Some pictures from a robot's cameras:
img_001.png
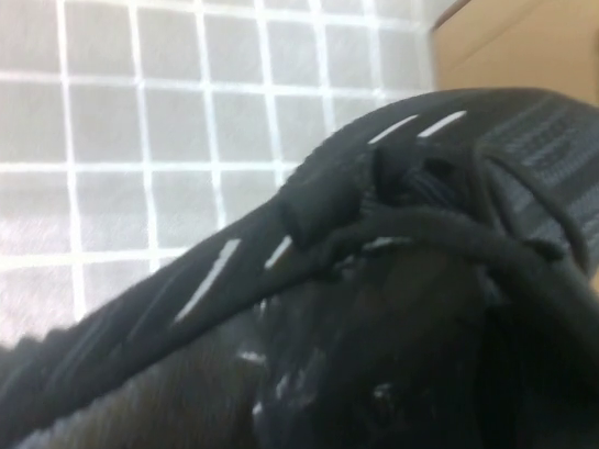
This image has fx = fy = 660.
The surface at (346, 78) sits 42.9 cm from the camera.
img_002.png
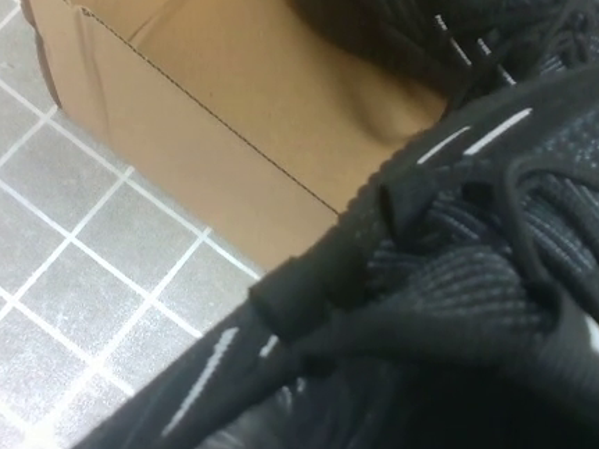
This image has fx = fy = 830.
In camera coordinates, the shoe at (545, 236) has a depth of 14.1 cm.
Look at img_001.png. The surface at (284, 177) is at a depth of 39.4 cm.
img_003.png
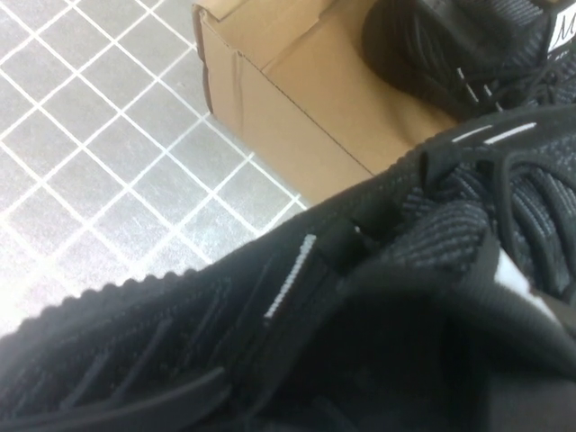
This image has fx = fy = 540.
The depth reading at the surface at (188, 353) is 12.9 cm.
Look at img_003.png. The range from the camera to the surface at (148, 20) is 44.4 cm.
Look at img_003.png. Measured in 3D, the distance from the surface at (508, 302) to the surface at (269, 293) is 5.6 cm.
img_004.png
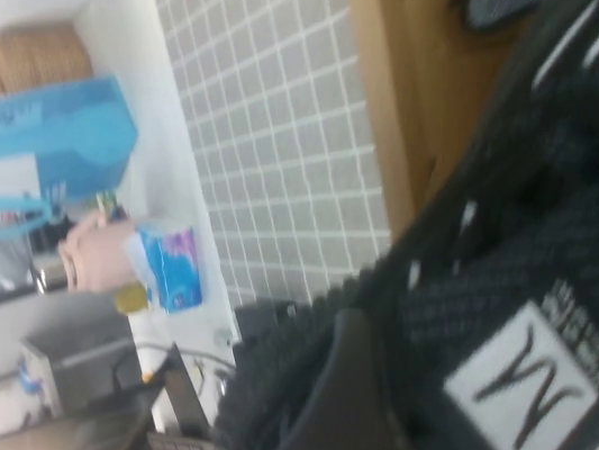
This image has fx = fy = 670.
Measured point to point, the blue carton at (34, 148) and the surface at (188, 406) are 55.1 cm apart.
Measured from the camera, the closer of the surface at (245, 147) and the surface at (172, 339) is the surface at (245, 147).
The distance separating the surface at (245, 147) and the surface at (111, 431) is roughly 67.1 cm.
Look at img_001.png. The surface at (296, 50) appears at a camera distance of 41.8 cm.
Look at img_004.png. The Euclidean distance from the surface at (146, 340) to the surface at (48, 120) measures 50.9 cm.
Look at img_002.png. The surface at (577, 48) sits 36.0 cm from the camera.
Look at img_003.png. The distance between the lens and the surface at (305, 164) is 34.5 cm.
